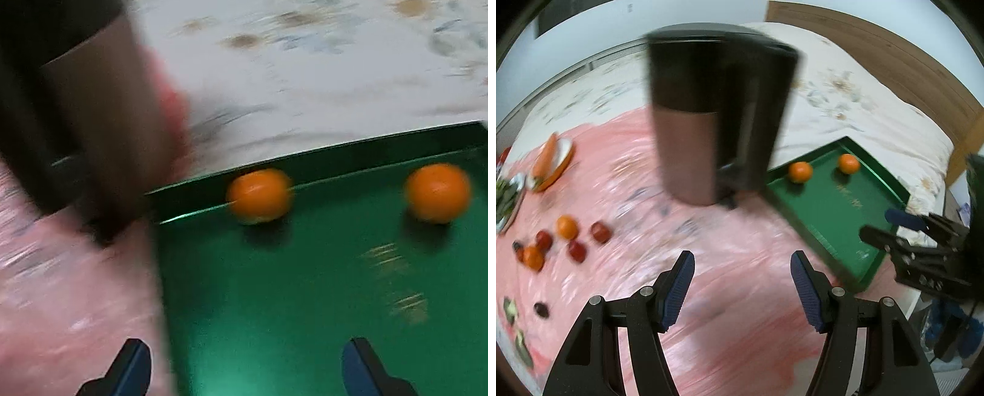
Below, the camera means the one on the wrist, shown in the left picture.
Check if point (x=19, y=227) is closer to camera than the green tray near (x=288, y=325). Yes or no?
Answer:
No
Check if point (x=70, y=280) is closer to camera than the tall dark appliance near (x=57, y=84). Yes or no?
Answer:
No
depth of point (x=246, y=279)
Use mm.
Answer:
237
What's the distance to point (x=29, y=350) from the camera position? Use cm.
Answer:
21.0
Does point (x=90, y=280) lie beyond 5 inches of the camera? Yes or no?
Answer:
Yes
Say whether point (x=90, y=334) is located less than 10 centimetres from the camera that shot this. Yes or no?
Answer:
No
